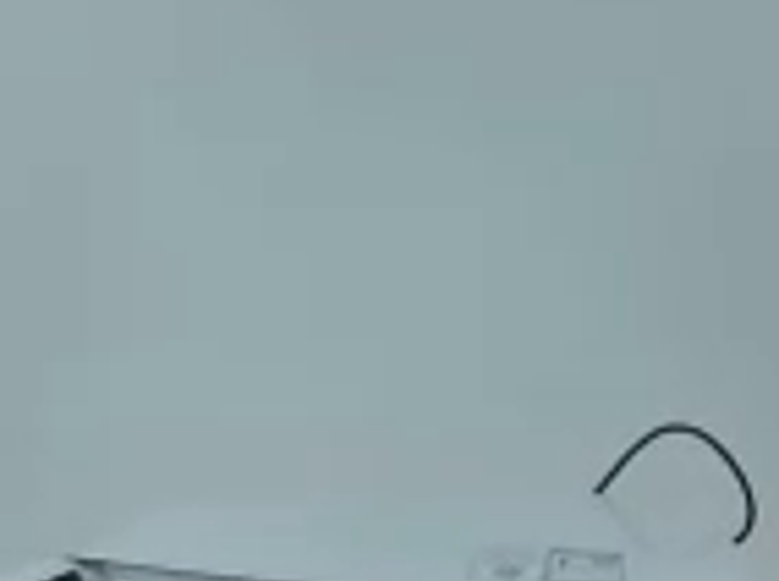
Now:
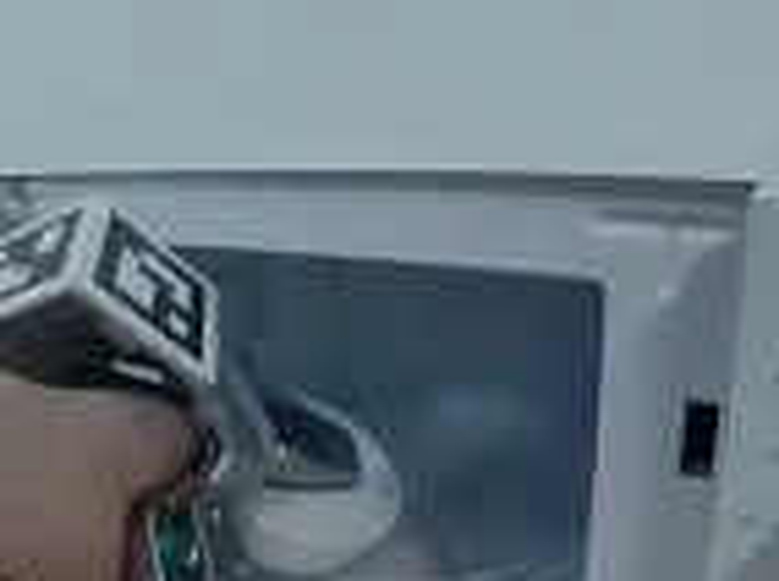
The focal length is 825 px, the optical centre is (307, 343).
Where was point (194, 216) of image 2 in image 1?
out of view
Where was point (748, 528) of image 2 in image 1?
out of view
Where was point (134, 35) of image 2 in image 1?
[15, 330]
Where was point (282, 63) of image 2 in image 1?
[159, 371]
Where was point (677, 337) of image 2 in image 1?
out of view
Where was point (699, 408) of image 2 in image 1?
out of view
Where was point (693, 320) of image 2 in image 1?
out of view
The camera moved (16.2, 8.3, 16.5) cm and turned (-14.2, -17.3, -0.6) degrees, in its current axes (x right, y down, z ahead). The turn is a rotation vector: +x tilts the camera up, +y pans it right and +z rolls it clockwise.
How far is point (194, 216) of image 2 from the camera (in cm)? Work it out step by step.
In image 1: out of view, so can't triangulate
Depth by eye ≈ 31.5 cm
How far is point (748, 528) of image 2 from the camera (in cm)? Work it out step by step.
In image 1: out of view, so can't triangulate
Depth by eye ≈ 18.5 cm
